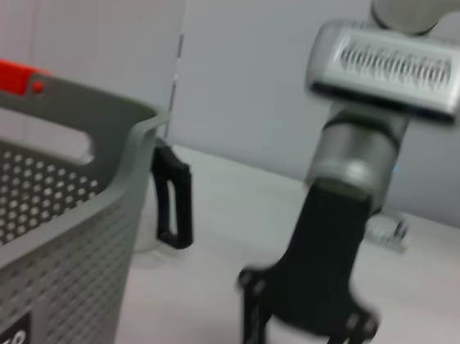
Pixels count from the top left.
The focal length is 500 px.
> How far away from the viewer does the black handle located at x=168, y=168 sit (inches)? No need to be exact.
20 in
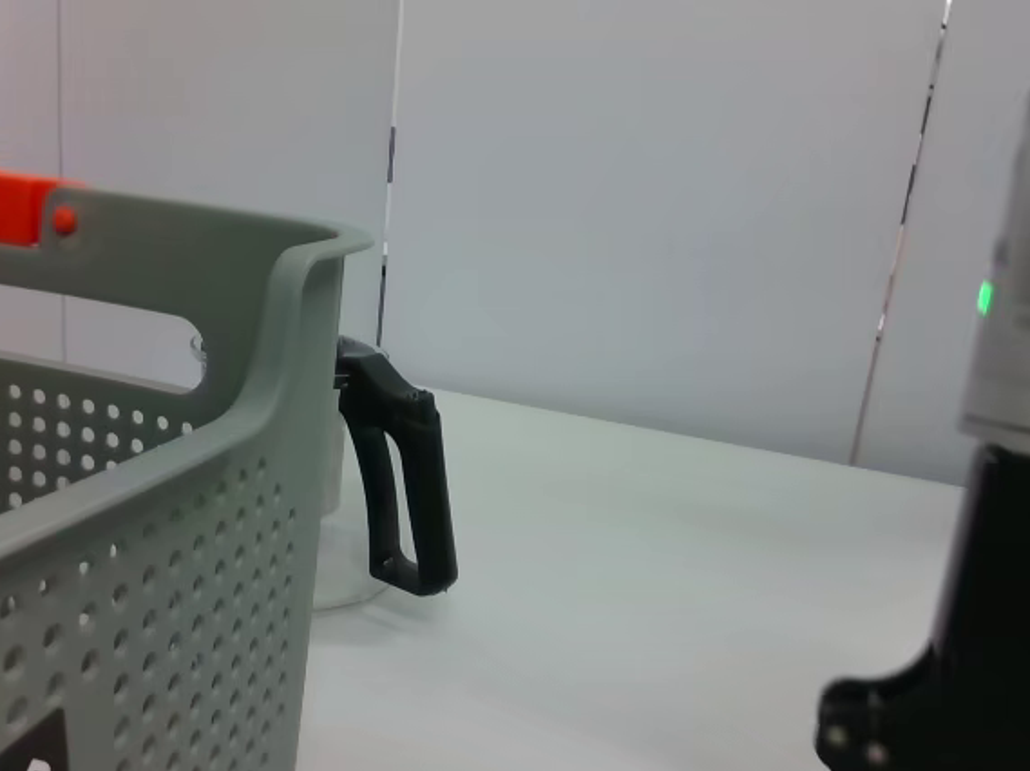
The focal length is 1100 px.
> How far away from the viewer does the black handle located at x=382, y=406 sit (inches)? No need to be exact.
19 in
